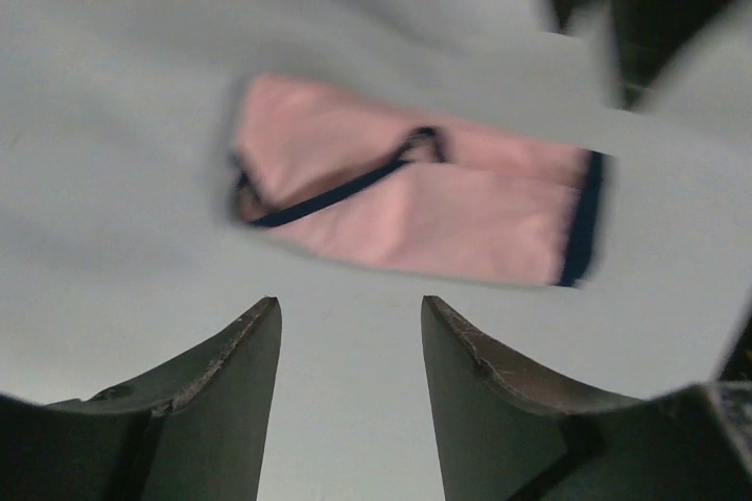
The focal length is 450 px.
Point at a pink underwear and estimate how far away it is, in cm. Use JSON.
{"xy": [395, 188], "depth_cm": 27.8}
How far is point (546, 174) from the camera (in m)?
0.274
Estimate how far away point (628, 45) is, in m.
0.163
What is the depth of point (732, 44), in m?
0.274
